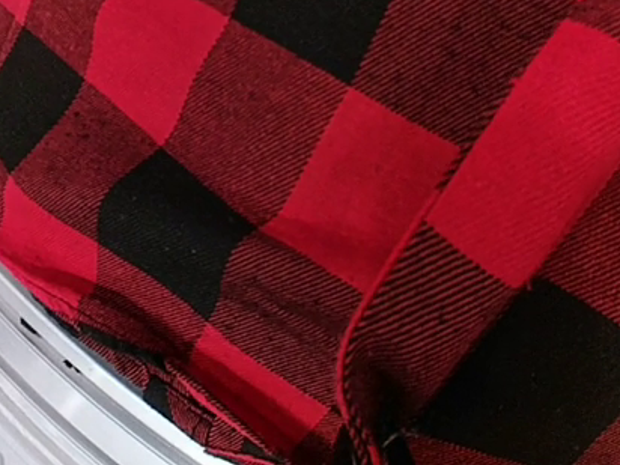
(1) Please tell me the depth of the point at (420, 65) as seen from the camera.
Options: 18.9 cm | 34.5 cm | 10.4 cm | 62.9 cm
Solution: 10.4 cm
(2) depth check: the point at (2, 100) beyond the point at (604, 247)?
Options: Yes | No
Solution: Yes
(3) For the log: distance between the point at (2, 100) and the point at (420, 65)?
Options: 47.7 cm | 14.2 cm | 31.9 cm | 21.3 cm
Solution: 14.2 cm
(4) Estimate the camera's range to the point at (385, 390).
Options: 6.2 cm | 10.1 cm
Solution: 10.1 cm
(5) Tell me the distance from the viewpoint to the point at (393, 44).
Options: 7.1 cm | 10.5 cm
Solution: 10.5 cm
